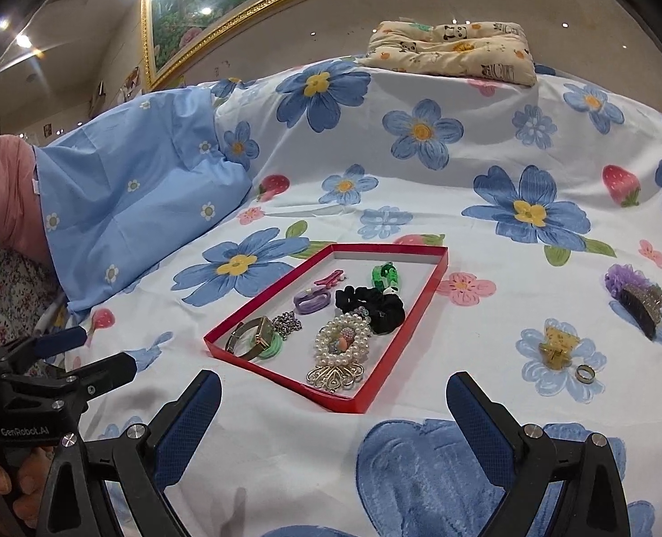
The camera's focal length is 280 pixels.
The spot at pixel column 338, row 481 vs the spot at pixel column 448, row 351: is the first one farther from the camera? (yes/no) No
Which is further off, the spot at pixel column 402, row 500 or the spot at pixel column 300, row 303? The spot at pixel column 300, row 303
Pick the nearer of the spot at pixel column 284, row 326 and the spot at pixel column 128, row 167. The spot at pixel column 284, row 326
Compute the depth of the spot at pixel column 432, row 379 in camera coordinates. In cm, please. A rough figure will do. 21cm
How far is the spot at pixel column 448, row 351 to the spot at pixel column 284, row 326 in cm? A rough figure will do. 19cm
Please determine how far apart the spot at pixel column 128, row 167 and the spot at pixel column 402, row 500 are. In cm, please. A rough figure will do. 98cm
